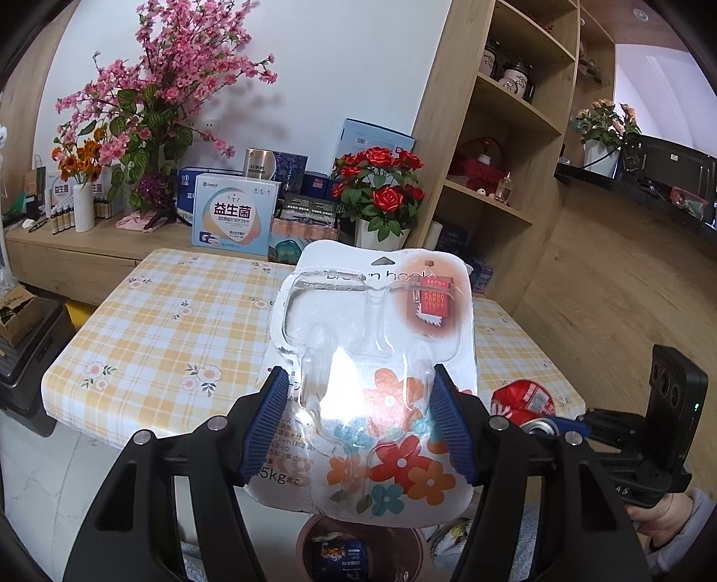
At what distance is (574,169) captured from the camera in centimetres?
63.6

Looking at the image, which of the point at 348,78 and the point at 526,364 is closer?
the point at 526,364

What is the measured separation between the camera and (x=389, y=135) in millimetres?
883

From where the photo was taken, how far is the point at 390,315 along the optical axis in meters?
0.145

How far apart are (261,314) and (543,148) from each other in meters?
1.097

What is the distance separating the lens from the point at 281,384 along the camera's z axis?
103 mm

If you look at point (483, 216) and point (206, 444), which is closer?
point (206, 444)

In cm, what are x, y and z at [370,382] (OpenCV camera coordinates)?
(0.7, 4.0, 12.5)

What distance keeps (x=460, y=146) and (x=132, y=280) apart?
117.9 cm

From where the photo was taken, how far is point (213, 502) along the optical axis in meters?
0.042

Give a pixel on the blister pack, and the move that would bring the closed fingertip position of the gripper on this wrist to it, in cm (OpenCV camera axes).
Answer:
(376, 381), offset (0.9, 0.5, -0.5)

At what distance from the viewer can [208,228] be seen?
0.775 m

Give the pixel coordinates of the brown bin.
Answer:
(308, 537)

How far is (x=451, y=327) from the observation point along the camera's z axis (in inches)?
5.33

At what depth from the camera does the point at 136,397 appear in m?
0.284

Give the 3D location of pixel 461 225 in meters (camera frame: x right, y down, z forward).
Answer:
(0.474, -0.327, 1.159)

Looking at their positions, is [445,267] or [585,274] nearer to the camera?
[445,267]

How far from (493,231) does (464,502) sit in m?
1.159

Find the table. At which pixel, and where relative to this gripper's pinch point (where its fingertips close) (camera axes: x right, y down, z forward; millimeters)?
[148,314], offset (-411, -2, 300)

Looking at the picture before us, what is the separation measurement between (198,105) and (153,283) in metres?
0.673
